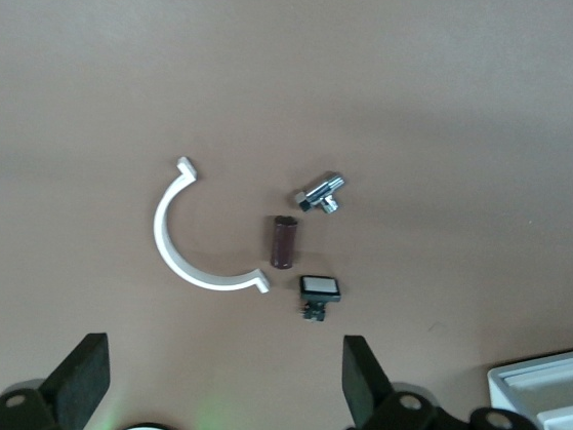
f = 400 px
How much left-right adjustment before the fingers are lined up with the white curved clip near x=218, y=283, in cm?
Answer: 3.1 centimetres left
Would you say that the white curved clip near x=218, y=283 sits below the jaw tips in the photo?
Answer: no
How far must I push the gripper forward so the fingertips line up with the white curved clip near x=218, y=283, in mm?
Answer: about 348 millimetres
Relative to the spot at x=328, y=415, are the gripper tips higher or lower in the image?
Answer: higher
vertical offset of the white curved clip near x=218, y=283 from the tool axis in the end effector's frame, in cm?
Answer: 6.9 centimetres down
